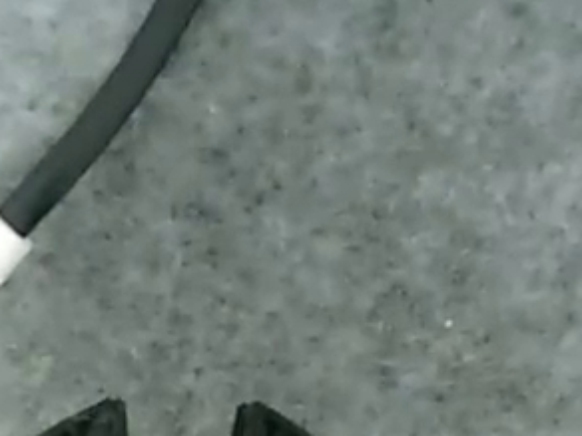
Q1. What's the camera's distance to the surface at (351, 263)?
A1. 0.133 meters

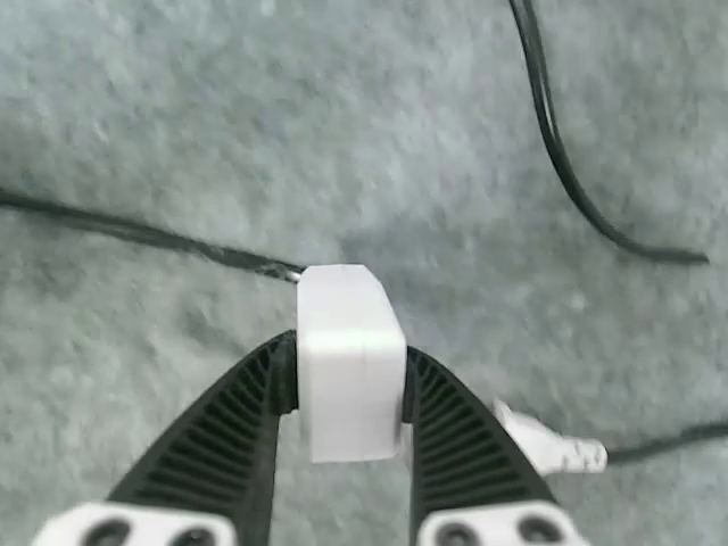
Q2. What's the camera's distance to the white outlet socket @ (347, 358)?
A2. 0.113 meters

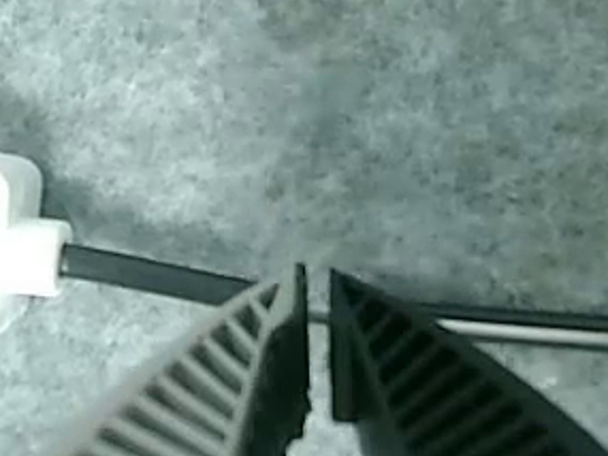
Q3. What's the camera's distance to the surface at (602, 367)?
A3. 0.137 meters

